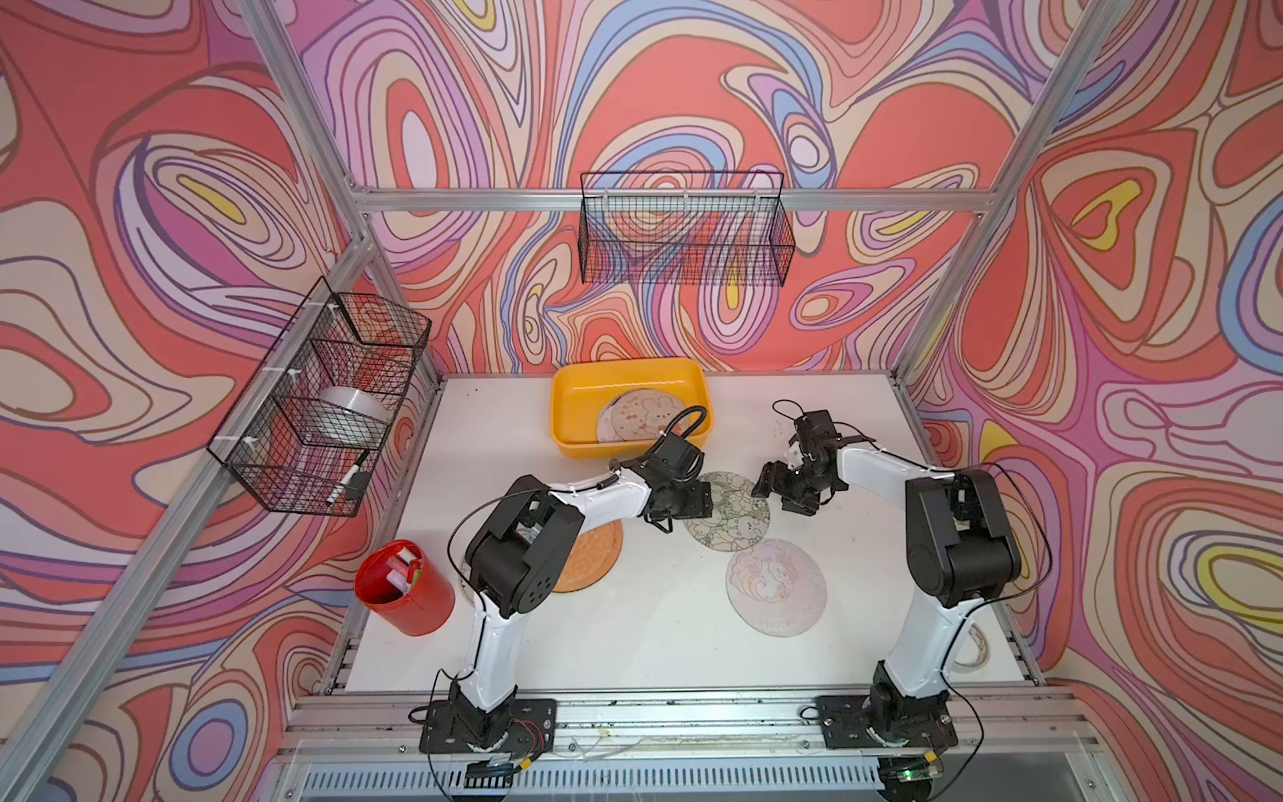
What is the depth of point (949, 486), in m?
0.563
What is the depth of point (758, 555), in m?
0.927
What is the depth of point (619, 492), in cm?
64.3
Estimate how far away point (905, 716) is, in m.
0.660
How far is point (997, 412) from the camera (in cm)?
92.7
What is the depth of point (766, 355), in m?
1.233
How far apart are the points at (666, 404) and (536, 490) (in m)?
0.623
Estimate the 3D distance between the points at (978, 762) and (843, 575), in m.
0.310
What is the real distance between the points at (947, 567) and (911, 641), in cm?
16.3
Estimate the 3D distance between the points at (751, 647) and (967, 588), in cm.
40.4
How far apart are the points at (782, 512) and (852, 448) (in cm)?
31.1
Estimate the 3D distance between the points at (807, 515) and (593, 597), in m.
0.426
